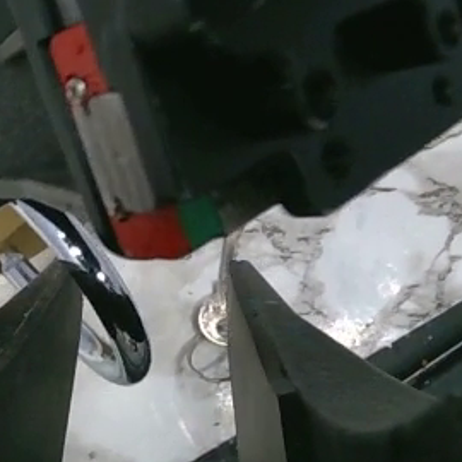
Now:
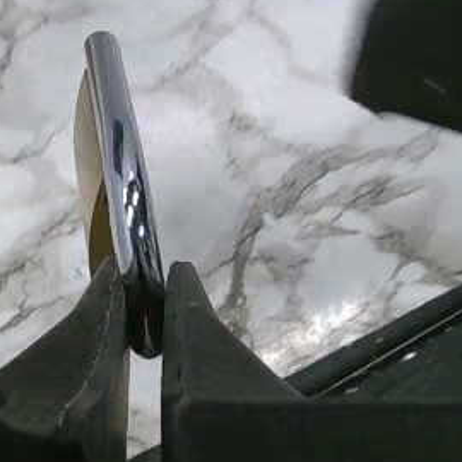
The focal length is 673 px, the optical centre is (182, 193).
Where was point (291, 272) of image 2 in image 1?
[305, 247]
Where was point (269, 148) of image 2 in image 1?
hidden
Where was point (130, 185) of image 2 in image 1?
moved
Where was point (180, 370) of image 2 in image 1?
on the gripper
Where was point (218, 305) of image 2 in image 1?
[203, 297]
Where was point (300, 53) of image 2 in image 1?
out of view
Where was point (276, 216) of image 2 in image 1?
hidden
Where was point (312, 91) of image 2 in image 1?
hidden
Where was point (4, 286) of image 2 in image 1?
out of view
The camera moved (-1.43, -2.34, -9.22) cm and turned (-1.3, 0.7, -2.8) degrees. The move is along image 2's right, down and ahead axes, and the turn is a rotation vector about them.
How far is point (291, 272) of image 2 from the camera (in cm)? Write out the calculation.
Same point in image 1: (305, 247)
Lens distortion: small
Without the rotation = (305, 247) rotated by (1.3, -0.7, 2.8) degrees = (294, 237)
Disparity in y = 237 − 272 = -35 px
Pixels from centre = 237 − 193 = 44 px
Depth = (focal length × move down − pixels from centre × move ahead) ÷ disparity = (673 × (-2.34) − 44 × (-9.22)) ÷ (-35) = (-1574.82 − (-405.68)) ÷ (-35) = -1169.14 ÷ (-35) = 33.4 cm
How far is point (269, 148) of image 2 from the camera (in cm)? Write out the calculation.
Same point in image 1: hidden, so can't triangulate
Depth ≈ 33.9 cm
